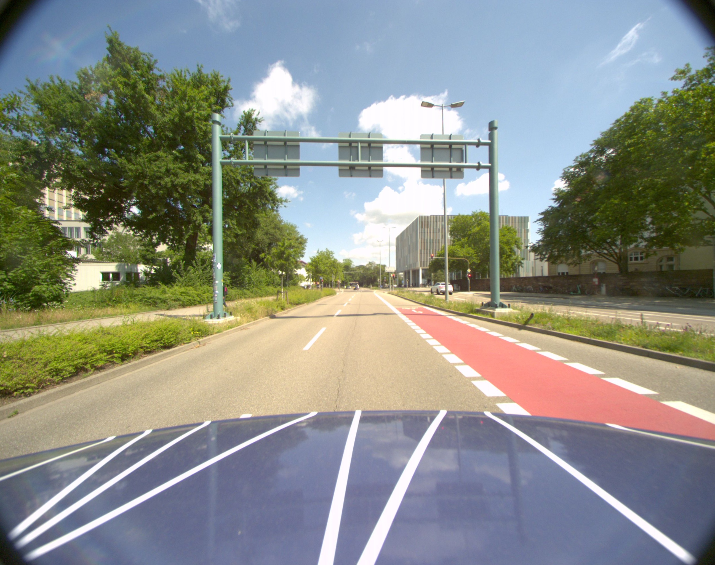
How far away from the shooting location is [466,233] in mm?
50193

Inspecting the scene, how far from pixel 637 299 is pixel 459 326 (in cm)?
2219

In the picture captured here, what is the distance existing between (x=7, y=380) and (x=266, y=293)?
24796 mm

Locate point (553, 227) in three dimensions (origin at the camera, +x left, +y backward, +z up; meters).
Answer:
(-19.82, -25.54, 5.89)

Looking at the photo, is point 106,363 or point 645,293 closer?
point 106,363

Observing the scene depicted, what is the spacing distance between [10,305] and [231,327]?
30.1ft

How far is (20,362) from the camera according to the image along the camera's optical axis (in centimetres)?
404

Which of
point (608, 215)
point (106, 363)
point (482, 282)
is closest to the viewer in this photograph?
point (106, 363)

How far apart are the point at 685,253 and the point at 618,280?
27.5 ft

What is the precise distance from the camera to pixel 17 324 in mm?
8440

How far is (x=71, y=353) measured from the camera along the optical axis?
4.31 meters

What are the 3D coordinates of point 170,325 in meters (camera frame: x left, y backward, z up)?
(5.08, -6.78, -1.09)

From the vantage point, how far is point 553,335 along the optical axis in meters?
6.52

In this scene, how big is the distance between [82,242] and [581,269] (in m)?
63.7

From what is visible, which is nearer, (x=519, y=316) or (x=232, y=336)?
(x=232, y=336)

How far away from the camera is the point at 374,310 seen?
14876mm

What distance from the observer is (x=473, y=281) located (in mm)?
48632

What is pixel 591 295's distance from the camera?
25.4 meters

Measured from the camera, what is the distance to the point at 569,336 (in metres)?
6.39

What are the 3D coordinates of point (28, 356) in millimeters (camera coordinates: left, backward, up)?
(5630, -4280, -1205)

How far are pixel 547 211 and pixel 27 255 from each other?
39.0 m

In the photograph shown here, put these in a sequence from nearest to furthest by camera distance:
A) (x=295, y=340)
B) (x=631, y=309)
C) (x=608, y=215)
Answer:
(x=295, y=340)
(x=631, y=309)
(x=608, y=215)

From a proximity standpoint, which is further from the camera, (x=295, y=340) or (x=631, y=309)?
(x=631, y=309)
